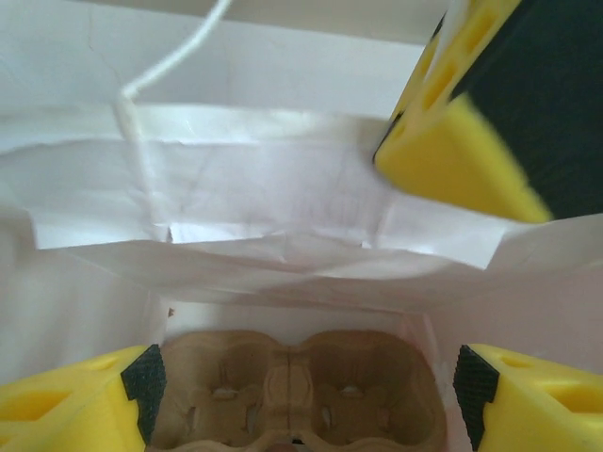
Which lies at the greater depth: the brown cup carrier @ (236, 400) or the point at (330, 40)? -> the point at (330, 40)
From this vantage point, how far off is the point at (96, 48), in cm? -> ~41.7 centimetres
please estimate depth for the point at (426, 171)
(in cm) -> ~8.9 centimetres
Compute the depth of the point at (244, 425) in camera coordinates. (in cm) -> ~27.6 centimetres
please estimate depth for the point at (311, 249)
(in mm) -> ~142 millimetres
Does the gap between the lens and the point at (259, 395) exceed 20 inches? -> no
